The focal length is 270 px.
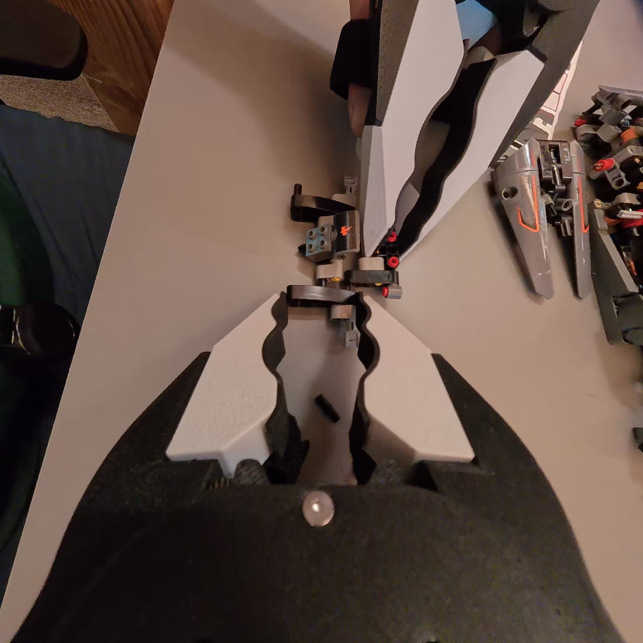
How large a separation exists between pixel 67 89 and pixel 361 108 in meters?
1.445

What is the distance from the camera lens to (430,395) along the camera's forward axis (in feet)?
0.253

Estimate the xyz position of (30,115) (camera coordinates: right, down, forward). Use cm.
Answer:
(-24.2, -17.2, 22.5)

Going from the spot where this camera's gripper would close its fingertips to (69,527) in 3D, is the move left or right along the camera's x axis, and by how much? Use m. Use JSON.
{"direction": "left", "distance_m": 0.047}

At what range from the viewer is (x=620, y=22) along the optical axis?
10.48 inches

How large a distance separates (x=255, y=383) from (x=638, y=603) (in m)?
0.243

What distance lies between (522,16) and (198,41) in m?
0.199

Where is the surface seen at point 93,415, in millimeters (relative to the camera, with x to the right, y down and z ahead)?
(-109, 45, 130)

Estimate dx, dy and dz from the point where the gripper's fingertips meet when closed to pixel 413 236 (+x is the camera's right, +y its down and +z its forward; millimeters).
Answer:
(51, -33, -2)

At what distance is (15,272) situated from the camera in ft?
0.515

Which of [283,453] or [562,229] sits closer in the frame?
[283,453]

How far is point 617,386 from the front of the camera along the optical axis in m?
0.175

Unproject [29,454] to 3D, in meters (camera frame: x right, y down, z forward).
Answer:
(-0.179, 0.082, 0.165)

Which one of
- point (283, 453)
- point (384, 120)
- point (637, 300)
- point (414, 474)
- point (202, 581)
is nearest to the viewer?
point (202, 581)

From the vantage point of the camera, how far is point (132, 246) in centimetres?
15.0

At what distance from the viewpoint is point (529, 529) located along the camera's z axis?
0.050 m

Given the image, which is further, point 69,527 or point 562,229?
point 562,229

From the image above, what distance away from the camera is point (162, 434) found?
0.066m

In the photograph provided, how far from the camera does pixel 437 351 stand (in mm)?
163

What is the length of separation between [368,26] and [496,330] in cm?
16.8

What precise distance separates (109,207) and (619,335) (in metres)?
0.380

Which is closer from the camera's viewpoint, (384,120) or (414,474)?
(414,474)

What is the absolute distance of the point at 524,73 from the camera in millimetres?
116

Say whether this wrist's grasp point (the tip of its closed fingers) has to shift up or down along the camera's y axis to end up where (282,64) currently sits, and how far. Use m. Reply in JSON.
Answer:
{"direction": "up", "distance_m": 0.170}

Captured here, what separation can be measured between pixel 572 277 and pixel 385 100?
0.181 m

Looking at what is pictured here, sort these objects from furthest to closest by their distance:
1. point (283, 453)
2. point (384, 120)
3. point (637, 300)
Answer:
point (637, 300), point (283, 453), point (384, 120)

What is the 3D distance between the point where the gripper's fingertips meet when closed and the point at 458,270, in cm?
9.5
